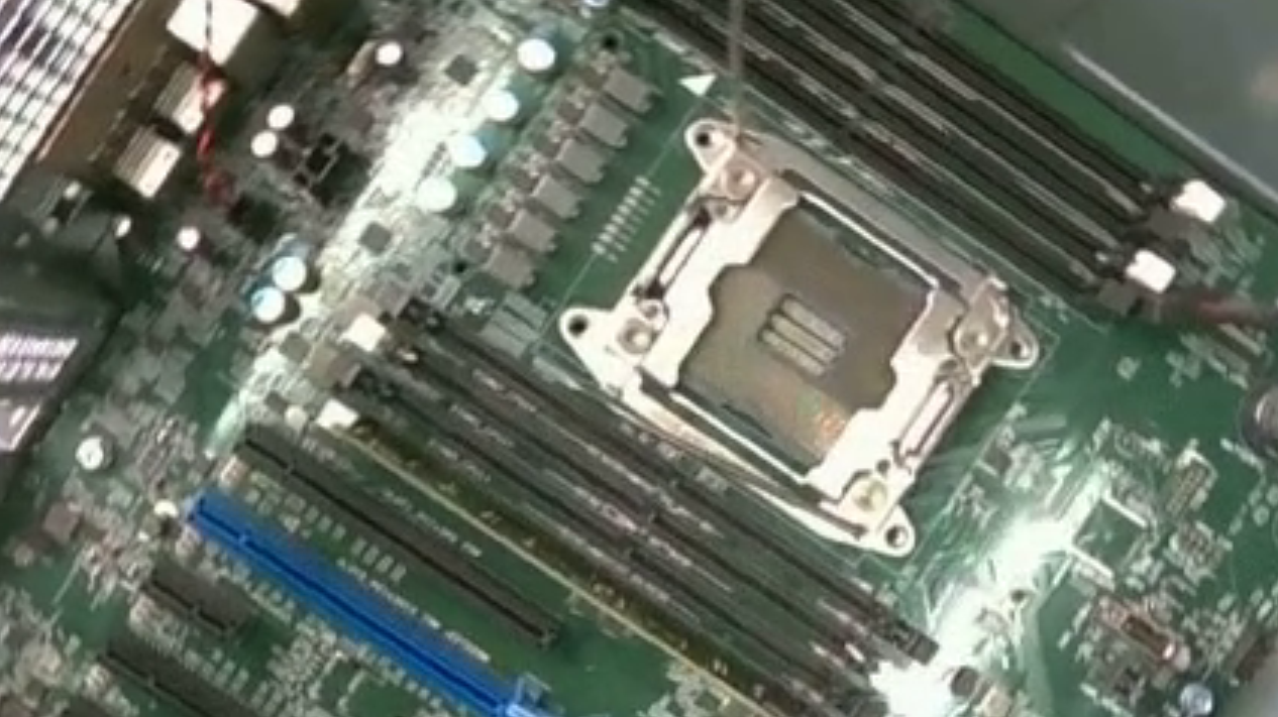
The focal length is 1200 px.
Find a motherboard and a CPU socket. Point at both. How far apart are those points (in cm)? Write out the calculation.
Motherboard: pixel (634, 346), depth ≈ 29.0 cm
CPU socket: pixel (804, 337), depth ≈ 29.5 cm
Offset across the image ≈ 4.2 cm
Depth offset = 29.5 - 29.0 = 0.5 cm
Distance = √(offset across the image² + depth offset²) = √(4.2² + 0.5²) = 4.2 cm
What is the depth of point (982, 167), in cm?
29.3
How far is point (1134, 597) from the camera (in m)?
0.299
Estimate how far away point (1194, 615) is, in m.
0.299
